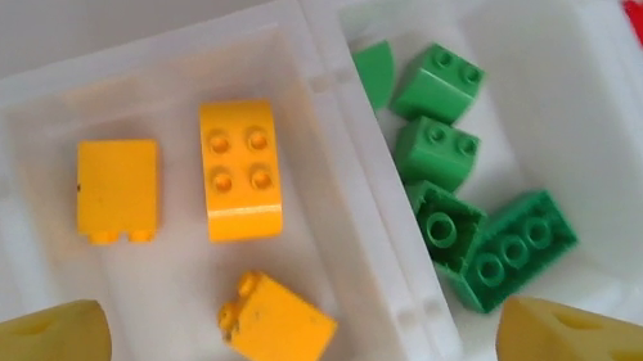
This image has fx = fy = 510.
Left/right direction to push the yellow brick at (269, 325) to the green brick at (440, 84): right.
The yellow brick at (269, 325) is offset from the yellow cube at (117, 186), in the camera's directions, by 0.06 m to the right, 0.06 m down and 0.00 m forward.
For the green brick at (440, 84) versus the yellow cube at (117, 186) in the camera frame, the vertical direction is up.
